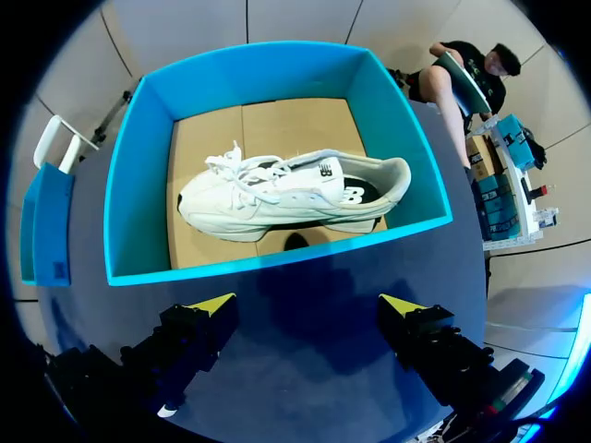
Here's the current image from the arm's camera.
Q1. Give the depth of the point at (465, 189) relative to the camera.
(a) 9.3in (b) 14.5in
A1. b

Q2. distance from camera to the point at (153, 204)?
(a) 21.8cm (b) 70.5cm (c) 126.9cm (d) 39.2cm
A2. a

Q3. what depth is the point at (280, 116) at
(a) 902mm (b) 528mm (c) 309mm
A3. c

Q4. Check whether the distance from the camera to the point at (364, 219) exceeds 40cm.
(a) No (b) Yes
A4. a

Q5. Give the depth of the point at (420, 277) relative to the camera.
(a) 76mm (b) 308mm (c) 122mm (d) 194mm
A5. b

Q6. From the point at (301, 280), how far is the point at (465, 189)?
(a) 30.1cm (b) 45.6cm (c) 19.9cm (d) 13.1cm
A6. b

